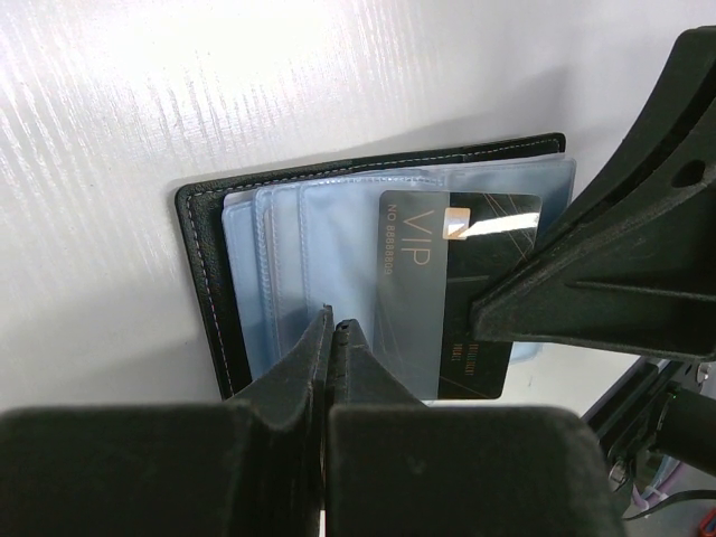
### If the arm reached for the image centre instead of the card holder at (199, 200), which way would it need to shift to reach the card holder at (199, 200), left or right?
left

### If the card holder at (199, 200) had to be moved to sit on the centre marker, should it go left or right?
right

